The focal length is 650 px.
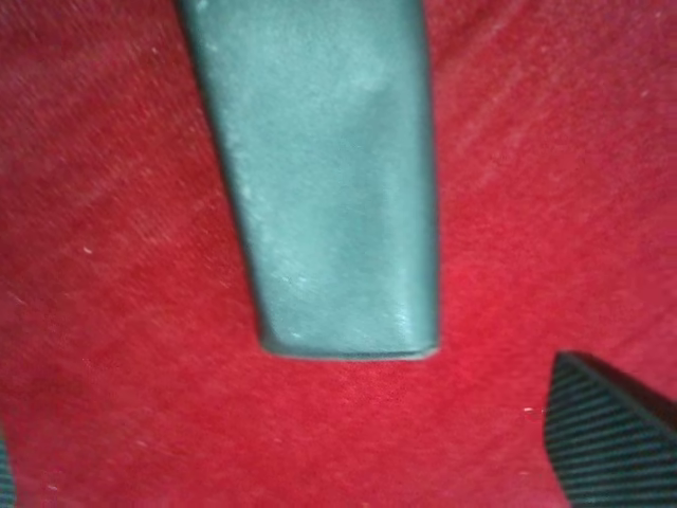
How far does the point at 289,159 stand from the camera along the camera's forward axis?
8.12 inches

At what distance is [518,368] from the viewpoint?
30.9cm

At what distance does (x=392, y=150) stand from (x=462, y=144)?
5.2 centimetres

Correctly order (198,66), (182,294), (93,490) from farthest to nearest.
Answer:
(93,490)
(182,294)
(198,66)

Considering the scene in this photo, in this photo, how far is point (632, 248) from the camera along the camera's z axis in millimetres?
290

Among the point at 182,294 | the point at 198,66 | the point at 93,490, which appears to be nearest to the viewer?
the point at 198,66

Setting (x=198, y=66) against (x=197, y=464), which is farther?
(x=197, y=464)

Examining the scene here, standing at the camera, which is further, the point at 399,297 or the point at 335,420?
the point at 335,420

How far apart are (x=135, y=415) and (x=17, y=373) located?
0.049m

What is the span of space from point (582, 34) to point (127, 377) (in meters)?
0.220

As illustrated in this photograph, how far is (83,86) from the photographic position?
8.34 inches

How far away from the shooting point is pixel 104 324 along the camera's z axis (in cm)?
25.2

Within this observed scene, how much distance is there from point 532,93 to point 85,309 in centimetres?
18.8

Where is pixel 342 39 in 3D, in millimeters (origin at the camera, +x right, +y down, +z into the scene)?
(-1, -67, 190)

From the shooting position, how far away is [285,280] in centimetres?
22.6

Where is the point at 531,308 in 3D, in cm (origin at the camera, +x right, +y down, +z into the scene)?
(8.4, 1.8, 29.4)

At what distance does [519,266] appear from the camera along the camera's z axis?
28.1 centimetres

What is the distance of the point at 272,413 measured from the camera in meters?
0.290

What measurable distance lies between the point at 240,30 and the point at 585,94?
0.138 metres

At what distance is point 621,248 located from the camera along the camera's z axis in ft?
0.947

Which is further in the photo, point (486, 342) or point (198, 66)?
point (486, 342)

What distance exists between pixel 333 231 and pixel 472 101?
0.247 feet

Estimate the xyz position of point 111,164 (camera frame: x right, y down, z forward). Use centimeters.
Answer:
(-8.0, -3.6, 22.5)
